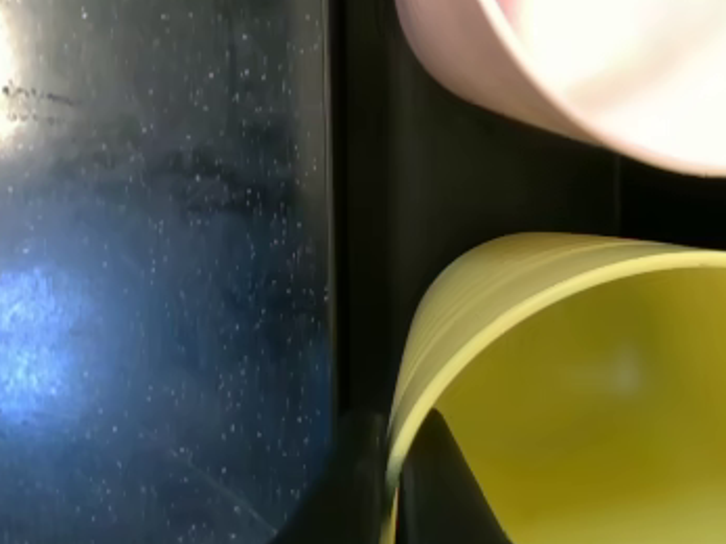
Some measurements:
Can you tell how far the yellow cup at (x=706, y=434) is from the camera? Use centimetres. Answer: 14 centimetres
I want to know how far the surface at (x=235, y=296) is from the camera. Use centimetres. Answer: 17 centimetres
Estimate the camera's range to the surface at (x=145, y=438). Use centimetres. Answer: 17 centimetres
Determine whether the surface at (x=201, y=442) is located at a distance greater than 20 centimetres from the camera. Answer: no
